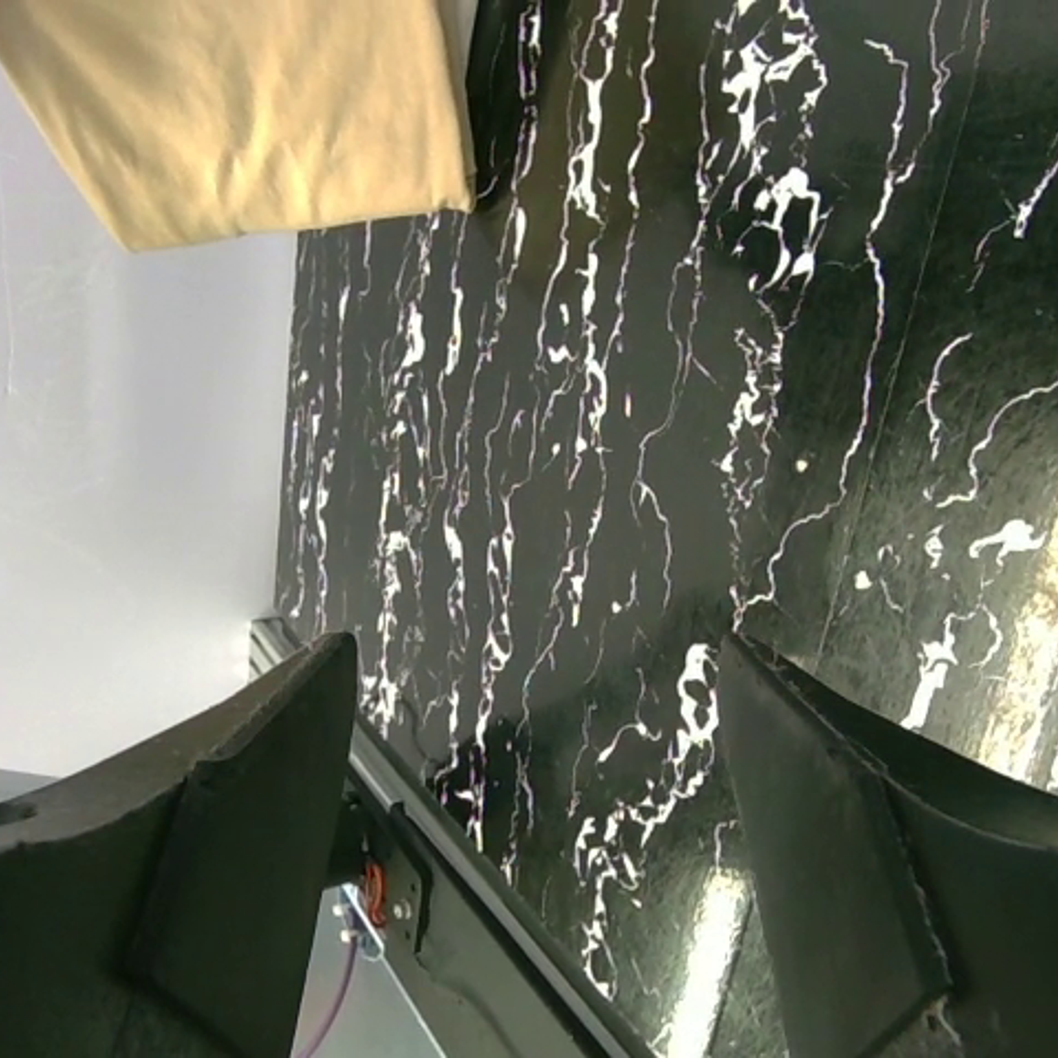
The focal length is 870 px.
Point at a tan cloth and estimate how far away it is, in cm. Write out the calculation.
Pixel: (206, 120)
Edges: (38, 124), (466, 124)
Size in pixels = 466 - 38 = 428 px
Actual size ≈ 22.5 cm
Distance from the camera = focal length · actual size / size in pixels = 870 · 22.5 / 428 = 45.7 cm
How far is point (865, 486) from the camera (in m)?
0.300
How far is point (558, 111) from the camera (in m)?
0.431
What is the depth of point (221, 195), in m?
0.479
